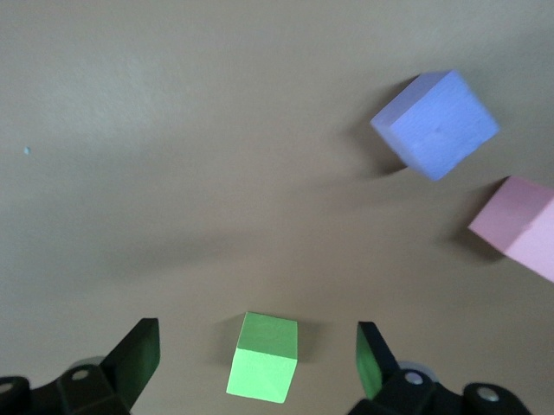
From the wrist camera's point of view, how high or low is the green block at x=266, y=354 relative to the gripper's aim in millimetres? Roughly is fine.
90 down
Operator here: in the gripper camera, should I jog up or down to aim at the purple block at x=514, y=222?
up
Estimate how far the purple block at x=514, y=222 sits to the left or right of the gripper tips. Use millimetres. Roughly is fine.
211 right
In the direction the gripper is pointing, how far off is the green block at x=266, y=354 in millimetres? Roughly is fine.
152
